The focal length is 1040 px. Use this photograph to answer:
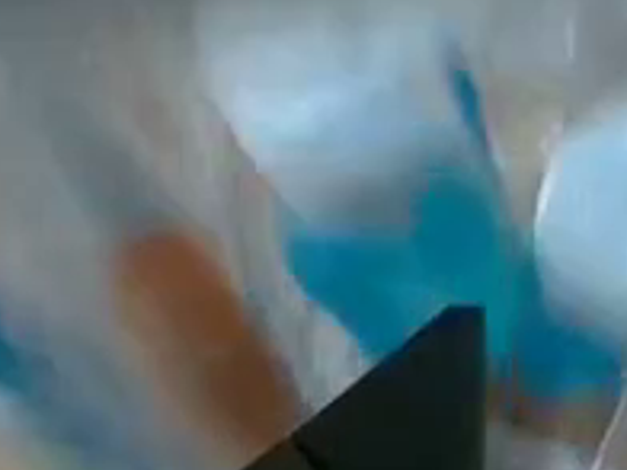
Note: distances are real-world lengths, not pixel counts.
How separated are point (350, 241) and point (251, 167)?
0.078 ft

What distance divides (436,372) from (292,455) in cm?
1.8

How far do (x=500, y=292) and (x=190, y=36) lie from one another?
0.08m

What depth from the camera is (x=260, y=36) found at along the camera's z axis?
206 millimetres

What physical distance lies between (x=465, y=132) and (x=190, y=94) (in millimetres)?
53

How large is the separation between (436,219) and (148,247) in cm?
5.4

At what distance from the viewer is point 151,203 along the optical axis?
8.06 inches

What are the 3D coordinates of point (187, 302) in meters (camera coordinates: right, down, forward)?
(-0.022, 0.012, 0.201)

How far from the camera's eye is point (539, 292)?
0.19 m

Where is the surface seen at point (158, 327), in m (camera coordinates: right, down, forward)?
(-0.027, 0.017, 0.202)

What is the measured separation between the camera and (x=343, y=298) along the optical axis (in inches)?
7.75

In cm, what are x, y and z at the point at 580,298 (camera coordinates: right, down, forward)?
(5.0, 1.2, 19.0)

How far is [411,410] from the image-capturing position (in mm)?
80

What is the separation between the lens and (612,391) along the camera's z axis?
18.7 centimetres

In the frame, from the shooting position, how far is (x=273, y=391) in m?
0.20

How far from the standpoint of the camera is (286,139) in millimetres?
203

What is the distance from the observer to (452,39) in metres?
0.20
